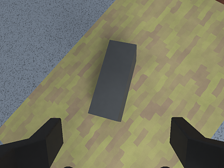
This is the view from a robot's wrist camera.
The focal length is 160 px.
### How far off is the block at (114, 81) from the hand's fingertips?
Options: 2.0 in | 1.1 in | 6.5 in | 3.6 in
6.5 in

